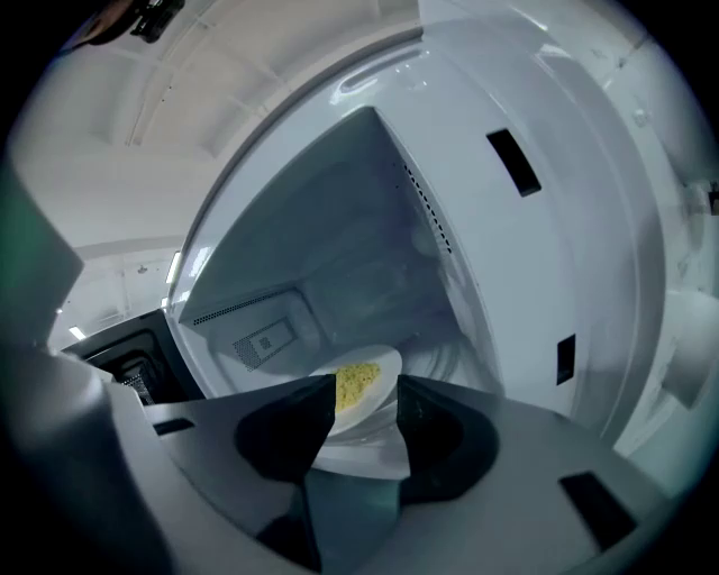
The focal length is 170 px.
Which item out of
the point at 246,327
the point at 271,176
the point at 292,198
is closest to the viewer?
the point at 271,176

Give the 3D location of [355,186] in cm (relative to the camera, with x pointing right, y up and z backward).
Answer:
(-0.4, 6.9, -10.3)

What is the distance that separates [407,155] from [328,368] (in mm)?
255

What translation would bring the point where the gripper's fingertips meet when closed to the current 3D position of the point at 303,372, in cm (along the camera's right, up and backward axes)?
(-10.3, -10.2, -18.8)

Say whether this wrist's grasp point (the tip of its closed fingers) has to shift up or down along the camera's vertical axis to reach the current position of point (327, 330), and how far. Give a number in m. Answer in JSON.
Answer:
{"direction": "down", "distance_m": 0.045}

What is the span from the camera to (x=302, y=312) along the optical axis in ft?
1.250

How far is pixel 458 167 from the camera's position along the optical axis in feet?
0.138

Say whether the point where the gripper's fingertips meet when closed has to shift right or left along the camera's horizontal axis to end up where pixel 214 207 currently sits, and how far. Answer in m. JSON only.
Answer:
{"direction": "left", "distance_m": 0.083}

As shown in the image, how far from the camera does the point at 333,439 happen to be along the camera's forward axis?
0.117 m

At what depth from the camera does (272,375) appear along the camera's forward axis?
262 mm

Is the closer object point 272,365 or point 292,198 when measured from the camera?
point 292,198

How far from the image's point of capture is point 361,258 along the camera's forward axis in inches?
13.41

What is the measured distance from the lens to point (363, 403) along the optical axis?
0.468 feet

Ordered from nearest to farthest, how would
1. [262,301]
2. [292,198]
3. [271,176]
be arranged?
[271,176]
[292,198]
[262,301]

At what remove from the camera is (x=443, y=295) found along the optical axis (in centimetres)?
29.7

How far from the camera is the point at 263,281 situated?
0.238 m

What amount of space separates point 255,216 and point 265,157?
0.032 m

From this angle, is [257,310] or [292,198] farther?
[257,310]

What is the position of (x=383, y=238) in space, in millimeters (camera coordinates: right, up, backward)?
(41, 99, -313)

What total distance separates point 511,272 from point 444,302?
276 millimetres

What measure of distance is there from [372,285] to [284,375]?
242 mm

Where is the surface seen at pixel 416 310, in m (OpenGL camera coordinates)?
(0.108, -0.039, -0.326)

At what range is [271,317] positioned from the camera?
31.5 centimetres

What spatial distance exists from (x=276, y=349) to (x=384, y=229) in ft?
0.991

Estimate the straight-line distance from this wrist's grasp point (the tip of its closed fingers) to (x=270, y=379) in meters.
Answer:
0.237

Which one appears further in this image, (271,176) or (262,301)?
(262,301)

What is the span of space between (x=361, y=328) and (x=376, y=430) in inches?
10.44
